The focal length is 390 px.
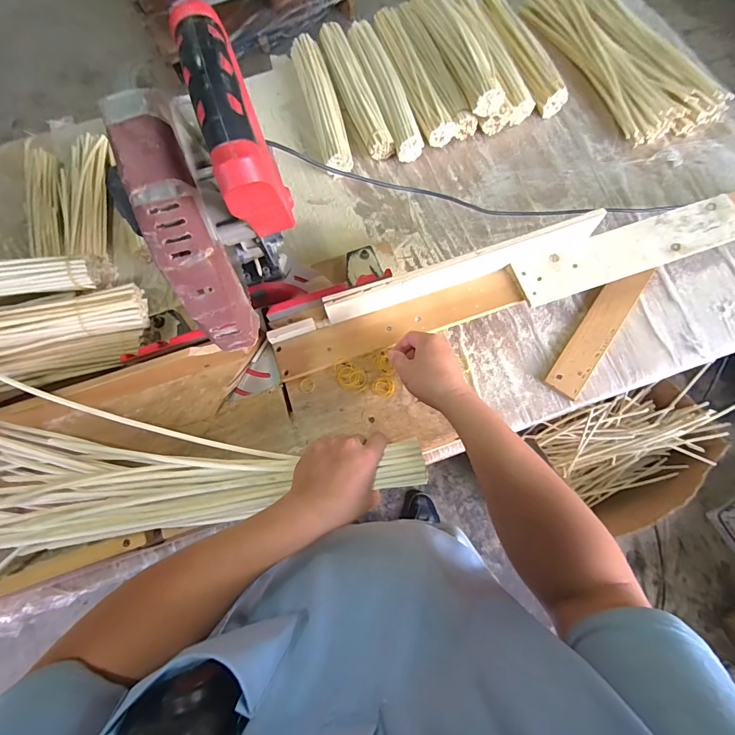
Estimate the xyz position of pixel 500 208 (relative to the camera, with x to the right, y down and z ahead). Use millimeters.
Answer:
(276, -329, 804)

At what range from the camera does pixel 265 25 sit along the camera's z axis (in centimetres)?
190.1

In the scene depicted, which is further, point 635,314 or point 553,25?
point 553,25

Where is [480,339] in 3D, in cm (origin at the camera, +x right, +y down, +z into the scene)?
(20.9, -5.2, 71.5)

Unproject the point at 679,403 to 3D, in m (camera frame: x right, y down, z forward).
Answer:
(0.764, 0.087, 0.951)

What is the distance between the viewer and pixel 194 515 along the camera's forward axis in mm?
449

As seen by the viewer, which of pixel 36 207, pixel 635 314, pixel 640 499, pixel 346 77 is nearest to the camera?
pixel 635 314

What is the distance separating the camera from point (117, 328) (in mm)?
602

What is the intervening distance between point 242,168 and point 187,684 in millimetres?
313

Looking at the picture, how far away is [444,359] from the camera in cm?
46.9

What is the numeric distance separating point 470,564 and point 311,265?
572 mm

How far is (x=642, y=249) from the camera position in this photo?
607 mm

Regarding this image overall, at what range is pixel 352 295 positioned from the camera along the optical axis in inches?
21.46

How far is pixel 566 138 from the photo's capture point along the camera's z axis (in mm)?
843

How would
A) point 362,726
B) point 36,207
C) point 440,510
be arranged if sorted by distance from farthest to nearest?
point 440,510, point 36,207, point 362,726

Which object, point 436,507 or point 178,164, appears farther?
point 436,507

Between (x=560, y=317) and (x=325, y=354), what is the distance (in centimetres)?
44.9

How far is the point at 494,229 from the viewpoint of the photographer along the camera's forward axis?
0.783m

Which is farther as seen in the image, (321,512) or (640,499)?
(640,499)

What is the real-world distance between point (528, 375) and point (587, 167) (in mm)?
483

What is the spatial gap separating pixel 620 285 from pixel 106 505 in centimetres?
87.9

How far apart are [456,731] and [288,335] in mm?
474

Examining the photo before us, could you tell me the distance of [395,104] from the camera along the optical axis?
831 millimetres
